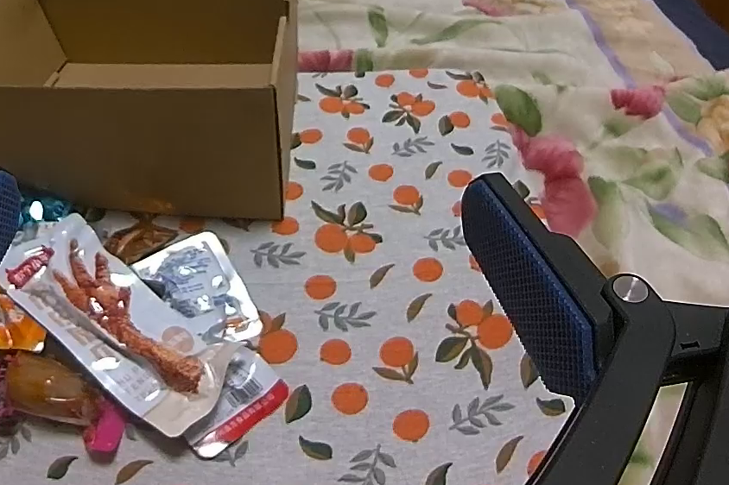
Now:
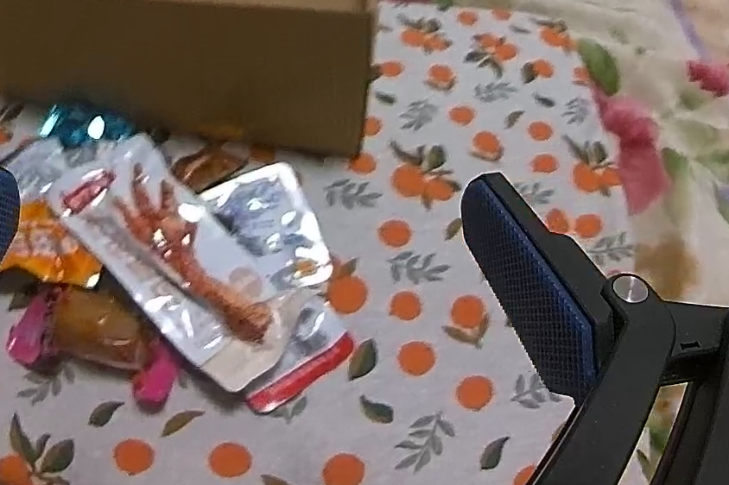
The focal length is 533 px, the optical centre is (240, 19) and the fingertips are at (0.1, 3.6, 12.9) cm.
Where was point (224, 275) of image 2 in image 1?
[157, 334]
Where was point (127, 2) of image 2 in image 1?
[60, 91]
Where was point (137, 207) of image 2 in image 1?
[75, 278]
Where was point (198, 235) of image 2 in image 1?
[131, 300]
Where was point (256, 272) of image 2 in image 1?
[188, 330]
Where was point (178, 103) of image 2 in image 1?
[110, 183]
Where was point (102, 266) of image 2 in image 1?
[46, 333]
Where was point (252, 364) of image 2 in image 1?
[189, 412]
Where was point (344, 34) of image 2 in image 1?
[258, 108]
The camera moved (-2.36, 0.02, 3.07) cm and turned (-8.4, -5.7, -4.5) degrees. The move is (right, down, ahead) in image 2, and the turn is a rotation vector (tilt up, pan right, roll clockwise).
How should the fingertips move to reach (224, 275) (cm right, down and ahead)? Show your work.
In image 1: (157, 334)
Lens distortion: too large to triangulate
Depth ~ 26.2 cm
Right of the camera ~ -0.9 cm
Down from the camera ~ 13.7 cm
Offset = (right, down, depth) - fingertips = (-0.9, 13.7, 26.2) - (0.1, 3.6, 12.9) = (-1.0, 10.1, 13.3) cm
Is that point where the fingertips would close? no
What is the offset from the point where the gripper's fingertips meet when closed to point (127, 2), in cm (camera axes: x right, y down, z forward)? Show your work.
In image 1: (60, 91)
Lens distortion: too large to triangulate
Depth ~ 33.1 cm
Right of the camera = (x - centre x) * depth / focal length = (127 - 240) * 33.1 / 533 = -7.0 cm
Down from the camera = (y - centre y) * depth / focal length = (2 - 19) * 33.1 / 533 = -1.1 cm
Offset = (right, down, depth) - fingertips = (-7.0, -1.1, 33.1) - (0.1, 3.6, 12.9) = (-7.1, -4.7, 20.2) cm
Is that point where the fingertips would close? no
